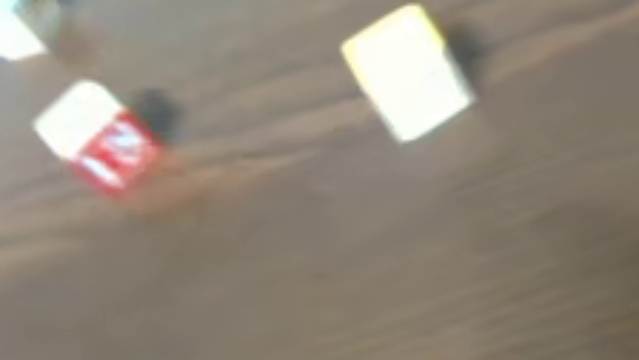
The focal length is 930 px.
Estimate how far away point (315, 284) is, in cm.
30.9
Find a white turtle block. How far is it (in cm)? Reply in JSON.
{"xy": [397, 55], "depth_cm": 32.1}
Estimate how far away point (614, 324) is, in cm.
25.8
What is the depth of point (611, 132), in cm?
30.1
